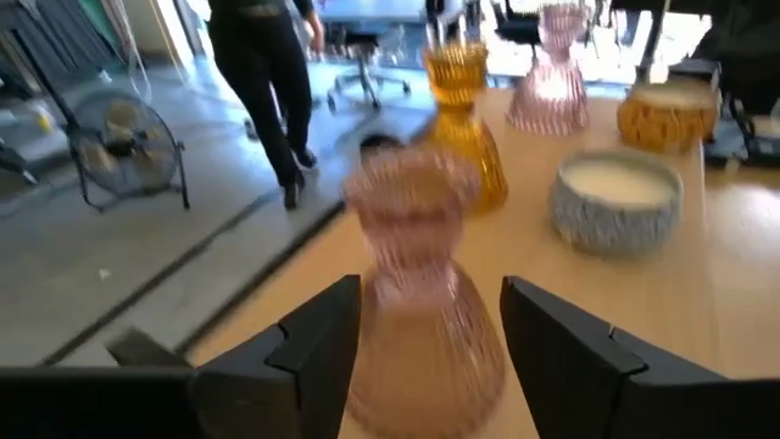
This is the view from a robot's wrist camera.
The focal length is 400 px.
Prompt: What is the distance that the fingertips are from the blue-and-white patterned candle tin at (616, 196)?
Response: Roughly 145 mm

